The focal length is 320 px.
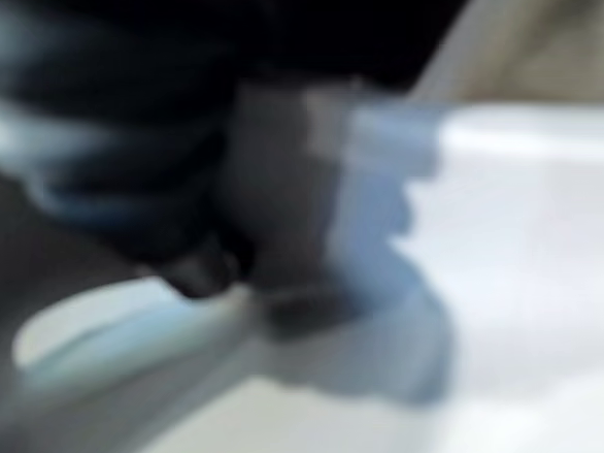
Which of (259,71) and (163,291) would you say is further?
(163,291)

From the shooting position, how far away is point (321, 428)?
83 mm

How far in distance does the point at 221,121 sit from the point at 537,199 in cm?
8.7

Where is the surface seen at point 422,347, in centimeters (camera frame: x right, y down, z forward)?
(3.4, 3.4, 9.3)

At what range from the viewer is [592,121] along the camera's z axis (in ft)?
0.30

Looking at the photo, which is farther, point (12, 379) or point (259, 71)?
point (12, 379)

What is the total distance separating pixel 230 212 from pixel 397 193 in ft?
0.15

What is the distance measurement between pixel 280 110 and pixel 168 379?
8.0 centimetres

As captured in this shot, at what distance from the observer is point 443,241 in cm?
9.4

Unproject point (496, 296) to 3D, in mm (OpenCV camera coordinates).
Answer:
(55, 20, 93)

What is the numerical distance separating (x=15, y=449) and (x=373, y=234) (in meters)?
0.11

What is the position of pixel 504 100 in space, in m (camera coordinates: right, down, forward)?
(0.063, -0.039, 0.107)

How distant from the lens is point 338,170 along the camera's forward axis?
0.289 ft

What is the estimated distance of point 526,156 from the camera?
89 millimetres

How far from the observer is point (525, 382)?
8.9 cm

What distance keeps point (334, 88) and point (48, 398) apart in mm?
116

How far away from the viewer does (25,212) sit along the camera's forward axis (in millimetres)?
90

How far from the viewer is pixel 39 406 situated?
8.8cm

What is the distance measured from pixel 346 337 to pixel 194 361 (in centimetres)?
4.7

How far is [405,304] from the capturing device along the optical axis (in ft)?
0.32
